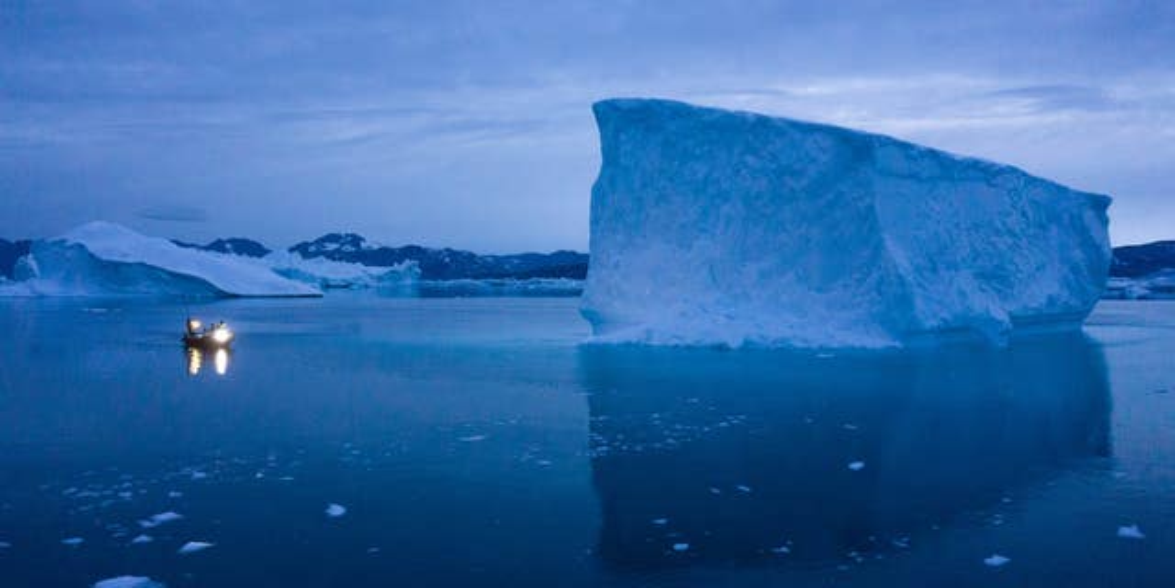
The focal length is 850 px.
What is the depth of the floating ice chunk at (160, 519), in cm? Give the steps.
Opposite edges: (139, 525), (179, 513)
Physical span ≈ 28.3 cm
Span in the image = sqrt((179 - 139)^2 + (525 - 513)^2) = 42 px
Distance = focal length * physical span / span in the image = 850 * 28.3 / 42 = 572.7 cm
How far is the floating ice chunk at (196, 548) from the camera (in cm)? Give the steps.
Opposite edges: (177, 550), (214, 544)
Physical span ≈ 22.8 cm
Span in the image = sqrt((214 - 177)^2 + (550 - 544)^2) = 37 px
Distance = focal length * physical span / span in the image = 850 * 22.8 / 37 = 523.8 cm
